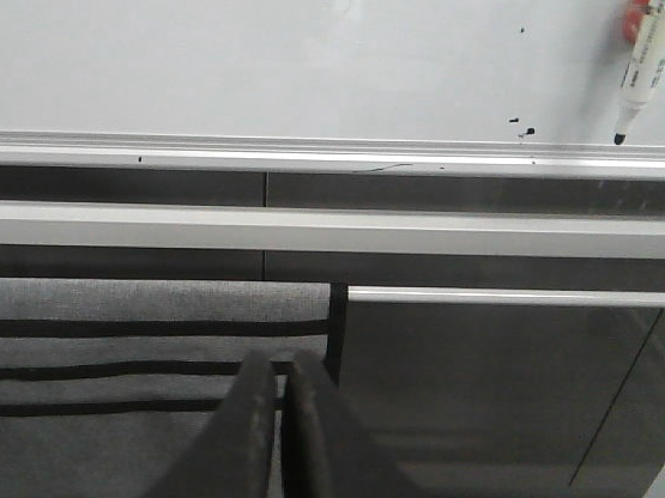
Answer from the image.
Along the tool's up/down axis, how far is the magnet at (628, 24) from the gripper's pointing line? Reply in plain English.
Answer:
In end-effector coordinates, the vertical delta from the gripper's pointing axis to the magnet at (628, 24) is 62 mm up.
Is the marker at (640, 77) to the gripper's left or to its right? Reply in plain English.
Answer:
Relative to my fingers, the marker at (640, 77) is on my right.
In the left-right direction, how far is the magnet at (628, 24) from the fingers? Reply in plain English.
Answer:
The side-to-side move that centers the gripper on the magnet at (628, 24) is 166 mm to the right.
How much more must the gripper move forward for its fingers to be level with the marker at (640, 77)? Reply in plain English.
Answer:
The marker at (640, 77) lies ahead of the gripper tips, along the gripper axis, by 187 mm.
Along the line the hand is pointing, how far ahead of the fingertips does the magnet at (628, 24) lie? Reply in plain English.
Answer:
The magnet at (628, 24) lies ahead of the gripper tips, along the gripper axis, by 197 mm.
